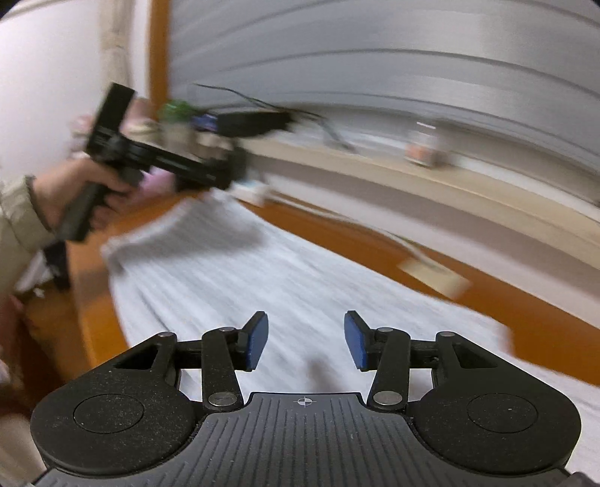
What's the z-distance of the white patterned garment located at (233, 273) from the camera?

Its depth is about 33.6 centimeters.

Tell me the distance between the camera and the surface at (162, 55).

Estimated at 84.1 centimeters.

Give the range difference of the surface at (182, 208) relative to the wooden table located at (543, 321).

The gap is 25.7 centimeters.

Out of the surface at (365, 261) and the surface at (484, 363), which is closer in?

The surface at (484, 363), I think.

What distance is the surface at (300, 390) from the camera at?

Around 20.3 centimeters.

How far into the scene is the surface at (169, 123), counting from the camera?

Roughly 62.6 centimeters from the viewpoint.

